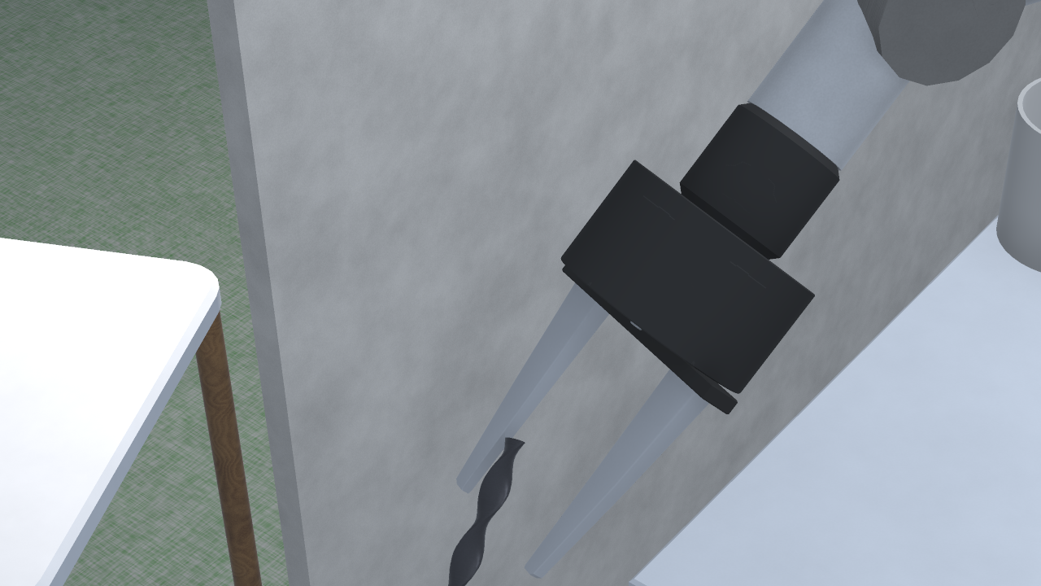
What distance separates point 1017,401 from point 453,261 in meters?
0.348

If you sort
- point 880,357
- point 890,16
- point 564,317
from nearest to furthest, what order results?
point 890,16 < point 564,317 < point 880,357

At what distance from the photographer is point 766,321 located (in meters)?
0.643

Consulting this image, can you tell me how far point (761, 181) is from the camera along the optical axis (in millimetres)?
645

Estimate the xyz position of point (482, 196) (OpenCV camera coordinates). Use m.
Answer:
(-0.023, -0.060, 1.155)

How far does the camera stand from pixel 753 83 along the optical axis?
1390mm

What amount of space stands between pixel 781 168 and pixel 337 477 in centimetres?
56.2

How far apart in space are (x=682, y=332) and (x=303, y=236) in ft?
1.421

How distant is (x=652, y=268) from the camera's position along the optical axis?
0.634 m

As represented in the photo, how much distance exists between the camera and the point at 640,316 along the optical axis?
2.079 ft

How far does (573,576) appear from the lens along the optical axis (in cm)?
146.6

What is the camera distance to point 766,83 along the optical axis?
25.89 inches

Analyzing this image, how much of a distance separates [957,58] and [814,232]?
943mm

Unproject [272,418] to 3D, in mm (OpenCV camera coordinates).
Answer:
(-145, 73, 1093)

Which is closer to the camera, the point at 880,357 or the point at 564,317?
the point at 564,317

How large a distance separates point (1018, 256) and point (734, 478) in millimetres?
272

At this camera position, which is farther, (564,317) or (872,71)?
(564,317)

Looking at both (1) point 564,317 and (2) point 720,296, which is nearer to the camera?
(2) point 720,296

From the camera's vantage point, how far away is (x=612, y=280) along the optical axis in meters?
0.639

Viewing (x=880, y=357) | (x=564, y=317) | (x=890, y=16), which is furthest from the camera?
(x=880, y=357)

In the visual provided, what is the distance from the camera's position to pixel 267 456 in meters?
2.163

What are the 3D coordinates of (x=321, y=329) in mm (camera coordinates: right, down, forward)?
(-114, 21, 1074)

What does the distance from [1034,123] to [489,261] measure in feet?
1.161
